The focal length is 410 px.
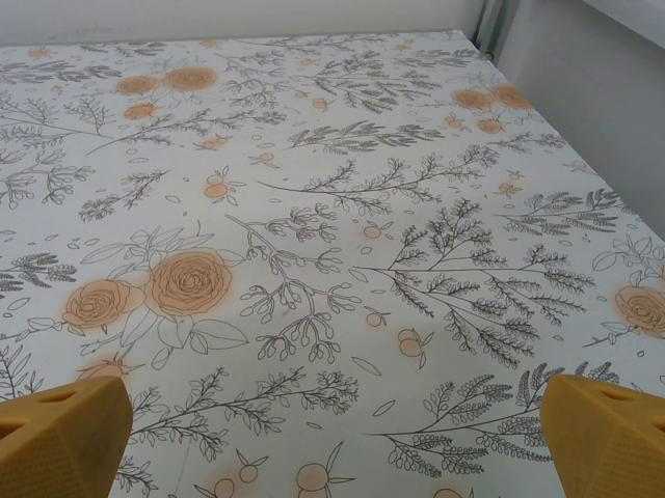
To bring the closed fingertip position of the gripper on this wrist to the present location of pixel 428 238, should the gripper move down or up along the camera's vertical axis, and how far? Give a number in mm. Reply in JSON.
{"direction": "up", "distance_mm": 40}

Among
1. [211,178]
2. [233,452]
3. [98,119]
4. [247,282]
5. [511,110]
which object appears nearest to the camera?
[233,452]

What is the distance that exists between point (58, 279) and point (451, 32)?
40.8cm

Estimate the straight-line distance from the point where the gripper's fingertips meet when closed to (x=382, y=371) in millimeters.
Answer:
82

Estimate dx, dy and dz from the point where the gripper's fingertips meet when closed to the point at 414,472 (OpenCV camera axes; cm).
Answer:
(2.8, 4.7, 5.3)

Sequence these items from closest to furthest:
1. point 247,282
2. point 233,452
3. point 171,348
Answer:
1. point 233,452
2. point 171,348
3. point 247,282

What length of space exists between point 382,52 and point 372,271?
0.256 meters

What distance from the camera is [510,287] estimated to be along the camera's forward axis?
0.669 feet

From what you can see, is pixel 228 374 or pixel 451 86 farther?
pixel 451 86

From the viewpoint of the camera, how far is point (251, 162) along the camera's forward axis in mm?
259

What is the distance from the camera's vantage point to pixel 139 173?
246 millimetres

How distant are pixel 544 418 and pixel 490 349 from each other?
9.0cm

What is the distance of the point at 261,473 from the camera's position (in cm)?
14.4

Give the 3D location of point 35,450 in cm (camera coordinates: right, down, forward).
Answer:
(-4.9, 3.3, 6.7)

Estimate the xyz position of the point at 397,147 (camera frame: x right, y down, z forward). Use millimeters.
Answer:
(43, -68, 277)

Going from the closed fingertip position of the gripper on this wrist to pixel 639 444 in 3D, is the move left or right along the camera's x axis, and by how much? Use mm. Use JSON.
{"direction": "right", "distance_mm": 49}

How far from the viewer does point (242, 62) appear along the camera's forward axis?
13.69 inches

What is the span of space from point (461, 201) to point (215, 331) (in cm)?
15.8

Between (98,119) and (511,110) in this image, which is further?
(511,110)

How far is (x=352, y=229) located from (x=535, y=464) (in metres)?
0.134

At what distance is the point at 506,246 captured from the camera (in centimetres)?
22.2

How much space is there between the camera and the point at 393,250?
0.217m

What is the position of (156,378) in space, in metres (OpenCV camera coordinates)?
(-0.072, 0.053, 0.165)

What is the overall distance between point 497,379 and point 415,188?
122 mm

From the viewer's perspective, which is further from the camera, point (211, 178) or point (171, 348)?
point (211, 178)

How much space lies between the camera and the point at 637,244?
0.751ft

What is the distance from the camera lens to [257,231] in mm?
220
